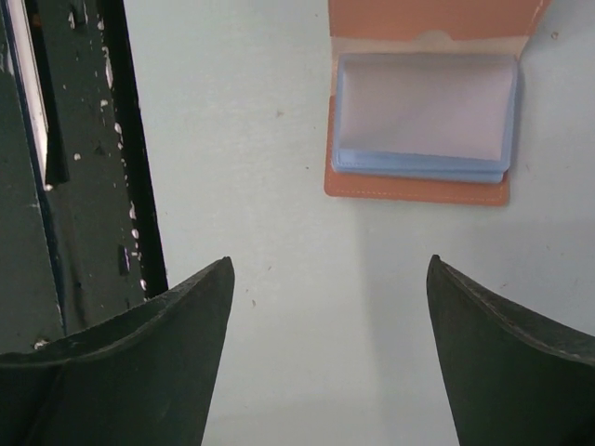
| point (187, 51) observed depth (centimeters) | 25 |
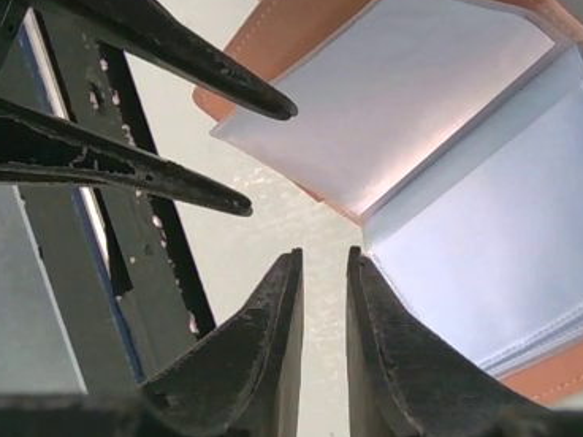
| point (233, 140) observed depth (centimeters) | 22 |
